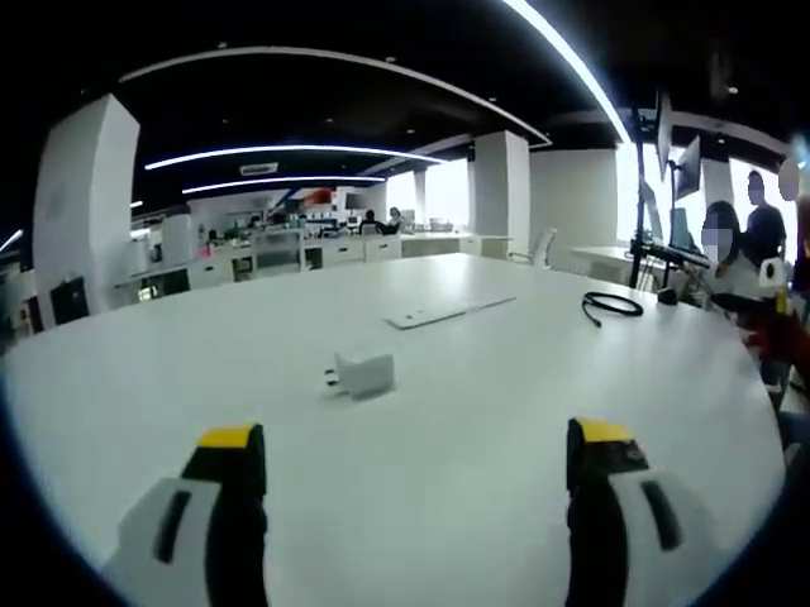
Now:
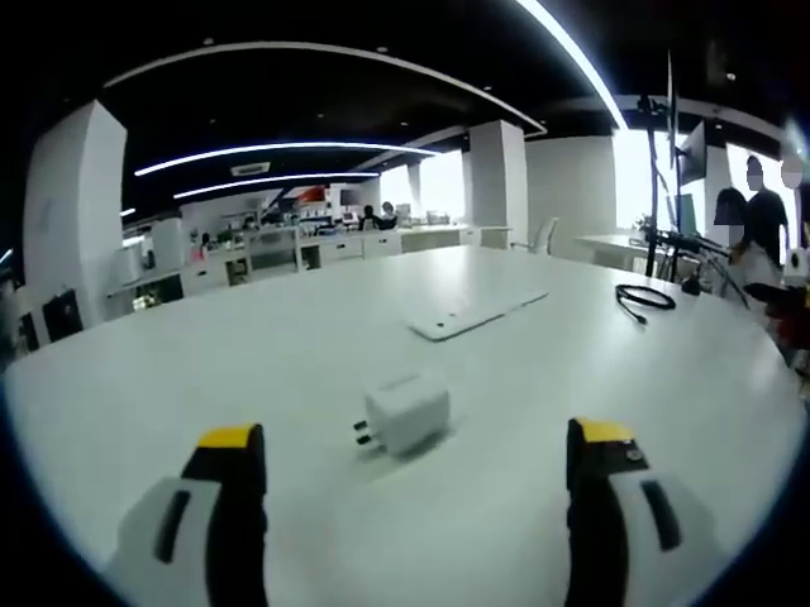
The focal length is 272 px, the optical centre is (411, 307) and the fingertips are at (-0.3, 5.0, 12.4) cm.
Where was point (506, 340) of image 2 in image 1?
[473, 337]
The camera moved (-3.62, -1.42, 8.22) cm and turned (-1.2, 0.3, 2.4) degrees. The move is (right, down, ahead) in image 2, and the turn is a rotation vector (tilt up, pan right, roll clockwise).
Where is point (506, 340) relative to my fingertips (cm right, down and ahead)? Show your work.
In image 1: (473, 337)
Lens distortion: too large to triangulate
Depth by eye: about 30.0 cm
Right of the camera: about 11.1 cm
Down from the camera: about 3.9 cm
From the fingertips = (right, down, depth) - fingertips = (11.1, 3.9, 30.0) - (-0.3, 5.0, 12.4) = (11.4, -1.1, 17.6) cm
Would the fingertips close on that exact spot? no
